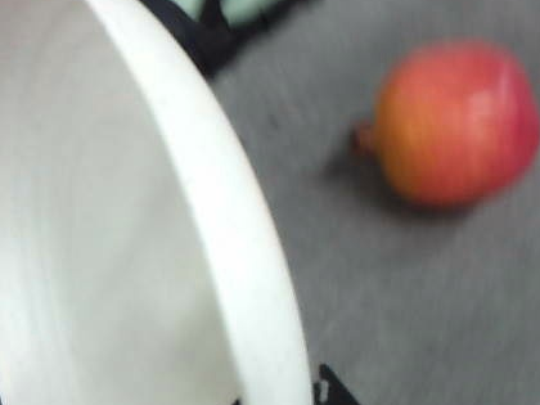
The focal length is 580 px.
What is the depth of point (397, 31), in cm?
38.3
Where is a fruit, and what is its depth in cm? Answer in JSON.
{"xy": [453, 135], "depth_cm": 25.9}
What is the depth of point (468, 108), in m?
0.257
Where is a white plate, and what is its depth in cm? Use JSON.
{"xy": [139, 306], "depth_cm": 18.3}
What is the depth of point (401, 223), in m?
0.306
